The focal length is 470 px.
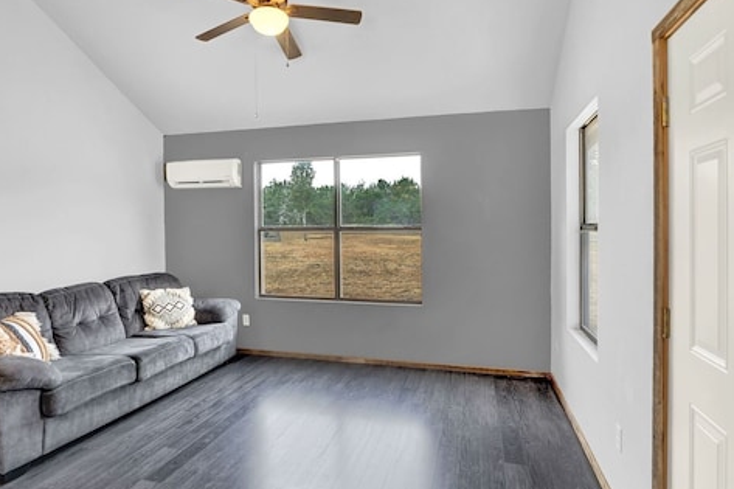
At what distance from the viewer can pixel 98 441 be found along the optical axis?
2.95 m

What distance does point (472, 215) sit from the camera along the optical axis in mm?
4475

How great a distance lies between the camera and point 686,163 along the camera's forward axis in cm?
158

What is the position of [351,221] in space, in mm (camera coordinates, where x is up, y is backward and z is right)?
(235, -4884, -167)

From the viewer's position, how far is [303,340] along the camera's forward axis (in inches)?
193

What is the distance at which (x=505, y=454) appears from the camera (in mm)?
2849

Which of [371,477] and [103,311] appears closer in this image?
[371,477]

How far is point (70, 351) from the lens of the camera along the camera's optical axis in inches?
139

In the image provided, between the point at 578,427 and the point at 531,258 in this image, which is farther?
the point at 531,258

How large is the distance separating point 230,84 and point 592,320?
3.67 metres

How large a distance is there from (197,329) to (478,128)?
3.19 meters

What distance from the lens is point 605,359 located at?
2.46 m

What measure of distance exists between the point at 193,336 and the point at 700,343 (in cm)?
365

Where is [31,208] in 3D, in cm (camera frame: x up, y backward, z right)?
(29, -375, -275)

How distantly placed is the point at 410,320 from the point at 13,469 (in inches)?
127

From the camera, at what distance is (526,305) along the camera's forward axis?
14.3 ft

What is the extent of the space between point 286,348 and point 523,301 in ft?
7.92

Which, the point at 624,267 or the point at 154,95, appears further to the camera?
the point at 154,95

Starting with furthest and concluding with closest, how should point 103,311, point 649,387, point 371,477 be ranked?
point 103,311 → point 371,477 → point 649,387

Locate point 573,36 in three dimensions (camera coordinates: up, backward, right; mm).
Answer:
(1393, -3322, 1379)

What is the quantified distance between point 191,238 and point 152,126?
130 cm

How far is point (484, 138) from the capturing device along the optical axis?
14.6 feet

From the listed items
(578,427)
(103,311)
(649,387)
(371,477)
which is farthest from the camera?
(103,311)
